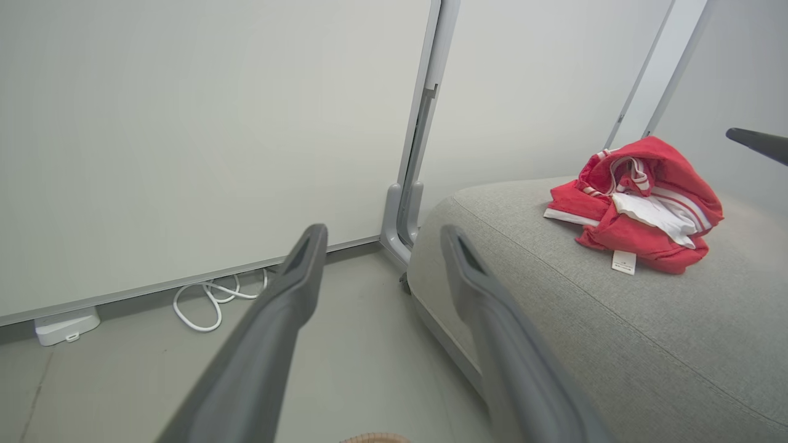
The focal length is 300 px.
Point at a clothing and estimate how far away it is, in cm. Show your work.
Location: (641, 176)
Endpoints: (608, 249), (680, 154)
Size in the image = sqrt((680 - 608)**2 + (249 - 154)**2) = 119 px
Real size ~ 15.4 cm
Distance = focal length * real size / size in the image = 300 * 15.4 / 119 = 38.8 cm
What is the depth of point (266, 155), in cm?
59.0
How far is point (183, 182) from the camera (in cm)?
53.0
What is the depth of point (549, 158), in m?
1.170
